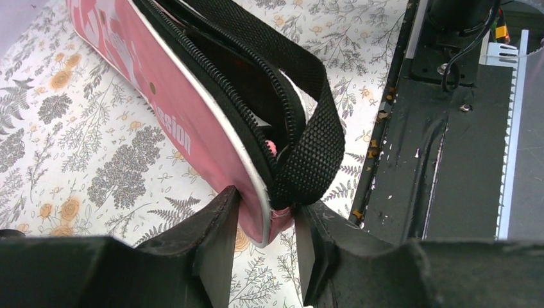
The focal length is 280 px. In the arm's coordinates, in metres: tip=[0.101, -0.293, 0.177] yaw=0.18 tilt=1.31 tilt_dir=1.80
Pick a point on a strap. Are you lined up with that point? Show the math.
Strap: at (305, 176)
Going straight down, the gripper lands at: (269, 191)
Error right in the picture ≈ 0.021 m
Error up in the picture ≈ -0.005 m (measured parallel to the ground, though from here the point appears above the landing spot)
Picture right, in the arm's axes = (cos(yaw), sin(yaw)) = (cos(0.18), sin(0.18)) = (0.984, 0.179)
Picture up, in the arm's axes = (-sin(yaw), cos(yaw)) = (-0.179, 0.984)
Move = error right · picture right + error up · picture up = 0.021 · (0.984, 0.179) + (-0.005) · (-0.179, 0.984) = (0.022, -0.001) m
Goal = tip + move = (0.101, -0.293) + (0.022, -0.001) = (0.123, -0.294) m
Distance to move = √(0.022² + (-0.001)²) = 0.022 m
Lined up (within 0.02 m)? 0.022 ≥ 0.02, so no
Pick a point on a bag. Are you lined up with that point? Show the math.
Bag: at (257, 137)
Going straight down, the gripper lands at: (269, 191)
Error right in the picture ≈ 0.002 m
Error up in the picture ≈ 0.014 m
Picture right, in the arm's axes = (cos(yaw), sin(yaw)) = (cos(0.18), sin(0.18)) = (0.984, 0.179)
Picture up, in the arm's axes = (-sin(yaw), cos(yaw)) = (-0.179, 0.984)
Move = error right · picture right + error up · picture up = 0.002 · (0.984, 0.179) + 0.014 · (-0.179, 0.984) = (-0.001, 0.014) m
Goal = tip + move = (0.101, -0.293) + (-0.001, 0.014) = (0.100, -0.279) m
Distance to move = √((-0.001)² + 0.014²) = 0.014 m
Lined up (within 0.02 m)? 0.014 < 0.02, so yes
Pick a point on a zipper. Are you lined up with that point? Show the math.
Zipper: at (248, 54)
Going straight down, the gripper lands at: (269, 191)
Error right in the picture ≈ -0.004 m
Error up in the picture ≈ 0.062 m
Picture right, in the arm's axes = (cos(yaw), sin(yaw)) = (cos(0.18), sin(0.18)) = (0.984, 0.179)
Picture up, in the arm's axes = (-sin(yaw), cos(yaw)) = (-0.179, 0.984)
Move = error right · picture right + error up · picture up = -0.004 · (0.984, 0.179) + 0.062 · (-0.179, 0.984) = (-0.015, 0.060) m
Goal = tip + move = (0.101, -0.293) + (-0.015, 0.060) = (0.086, -0.233) m
Distance to move = √((-0.015)² + 0.060²) = 0.062 m
Lined up (within 0.02 m)? 0.062 ≥ 0.02, so no
